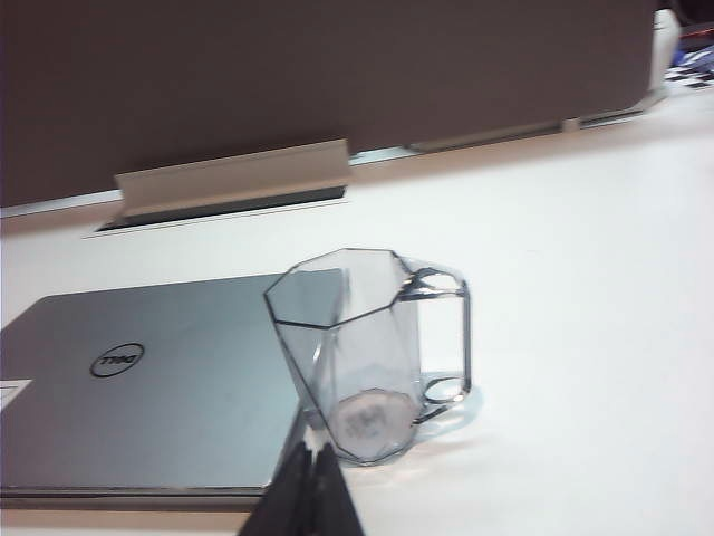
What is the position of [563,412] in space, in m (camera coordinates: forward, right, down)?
(0.295, 0.116, 0.085)

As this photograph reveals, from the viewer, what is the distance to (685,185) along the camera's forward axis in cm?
51.8

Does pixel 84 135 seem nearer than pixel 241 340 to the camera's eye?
No

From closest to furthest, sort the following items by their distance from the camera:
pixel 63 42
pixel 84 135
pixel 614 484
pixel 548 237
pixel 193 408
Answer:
pixel 614 484, pixel 193 408, pixel 548 237, pixel 63 42, pixel 84 135

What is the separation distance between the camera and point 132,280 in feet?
1.87

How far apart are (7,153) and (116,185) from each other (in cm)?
18.5

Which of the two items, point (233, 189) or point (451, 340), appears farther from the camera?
point (233, 189)

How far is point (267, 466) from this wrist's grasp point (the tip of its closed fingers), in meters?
0.21

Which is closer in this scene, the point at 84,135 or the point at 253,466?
the point at 253,466

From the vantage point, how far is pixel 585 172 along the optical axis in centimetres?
60.0

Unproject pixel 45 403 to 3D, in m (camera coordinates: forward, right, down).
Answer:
(0.368, -0.230, 0.099)

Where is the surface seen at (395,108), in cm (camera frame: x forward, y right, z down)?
(72.0, 4.5, -22.3)

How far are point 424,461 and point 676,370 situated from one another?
0.16 m

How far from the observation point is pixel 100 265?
62.9 centimetres

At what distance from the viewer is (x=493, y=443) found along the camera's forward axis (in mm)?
286

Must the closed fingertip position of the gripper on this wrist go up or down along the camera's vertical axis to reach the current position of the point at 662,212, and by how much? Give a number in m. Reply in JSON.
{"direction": "up", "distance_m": 0.088}

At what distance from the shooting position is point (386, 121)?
0.73 meters

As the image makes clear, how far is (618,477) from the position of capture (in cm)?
25.4

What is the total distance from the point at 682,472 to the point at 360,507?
0.16 meters

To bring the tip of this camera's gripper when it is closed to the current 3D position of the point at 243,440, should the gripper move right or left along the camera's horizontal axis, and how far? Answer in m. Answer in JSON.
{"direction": "left", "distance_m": 0.062}

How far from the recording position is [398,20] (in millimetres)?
655

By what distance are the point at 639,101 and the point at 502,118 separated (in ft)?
0.60

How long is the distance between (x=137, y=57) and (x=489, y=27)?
0.48 m

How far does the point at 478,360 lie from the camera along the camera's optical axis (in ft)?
1.14

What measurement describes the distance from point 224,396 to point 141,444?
0.184 ft

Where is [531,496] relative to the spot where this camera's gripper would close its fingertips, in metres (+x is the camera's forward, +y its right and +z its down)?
(0.158, 0.093, 0.077)

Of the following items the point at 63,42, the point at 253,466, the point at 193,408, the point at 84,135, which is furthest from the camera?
the point at 84,135
